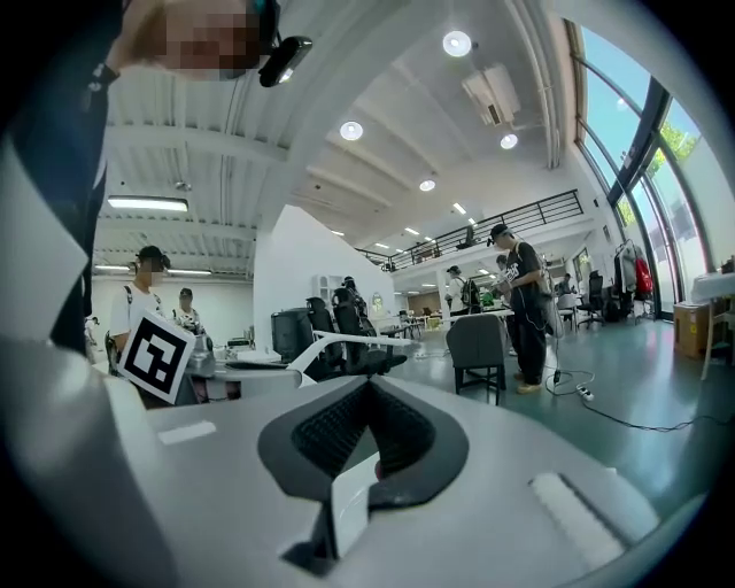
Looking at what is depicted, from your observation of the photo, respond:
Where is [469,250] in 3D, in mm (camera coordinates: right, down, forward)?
(3063, -1209, 4880)

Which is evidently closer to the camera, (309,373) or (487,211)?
(309,373)

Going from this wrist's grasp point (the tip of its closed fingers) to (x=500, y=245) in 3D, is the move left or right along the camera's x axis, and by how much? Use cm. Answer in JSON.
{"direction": "right", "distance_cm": 128.8}

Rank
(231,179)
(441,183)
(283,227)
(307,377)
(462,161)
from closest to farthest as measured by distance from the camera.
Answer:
1. (307,377)
2. (231,179)
3. (283,227)
4. (462,161)
5. (441,183)

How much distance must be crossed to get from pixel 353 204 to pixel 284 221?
4.06 metres

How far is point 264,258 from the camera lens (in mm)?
2442

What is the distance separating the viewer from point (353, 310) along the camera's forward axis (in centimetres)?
142.3

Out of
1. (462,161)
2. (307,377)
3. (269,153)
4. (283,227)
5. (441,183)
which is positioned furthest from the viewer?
(441,183)

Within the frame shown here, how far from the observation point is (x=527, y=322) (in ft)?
3.86

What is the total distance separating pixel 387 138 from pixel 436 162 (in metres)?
1.84

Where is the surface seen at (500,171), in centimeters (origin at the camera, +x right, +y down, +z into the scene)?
(390.1, -356.2, 385.9)

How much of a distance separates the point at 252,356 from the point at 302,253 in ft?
7.85

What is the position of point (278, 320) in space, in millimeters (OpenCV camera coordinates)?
(-1250, 424, 2162)

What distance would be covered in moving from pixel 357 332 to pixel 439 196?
6.20m

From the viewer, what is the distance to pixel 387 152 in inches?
173.04

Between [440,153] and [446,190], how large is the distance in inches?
53.92

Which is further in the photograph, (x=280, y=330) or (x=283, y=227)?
(x=283, y=227)

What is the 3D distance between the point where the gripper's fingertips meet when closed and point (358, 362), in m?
1.40

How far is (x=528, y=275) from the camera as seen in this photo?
1.17 meters

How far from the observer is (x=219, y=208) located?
1.90 m

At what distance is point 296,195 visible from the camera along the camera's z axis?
5.61 m

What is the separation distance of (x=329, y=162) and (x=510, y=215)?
18.664 feet

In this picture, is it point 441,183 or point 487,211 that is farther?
point 441,183

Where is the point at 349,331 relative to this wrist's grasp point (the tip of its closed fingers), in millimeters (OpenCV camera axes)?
(-172, 305, 1346)

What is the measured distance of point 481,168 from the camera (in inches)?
166.13

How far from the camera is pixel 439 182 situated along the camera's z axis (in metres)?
5.38

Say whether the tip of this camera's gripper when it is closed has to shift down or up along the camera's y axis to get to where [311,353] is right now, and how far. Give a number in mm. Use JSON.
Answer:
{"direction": "down", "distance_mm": 40}
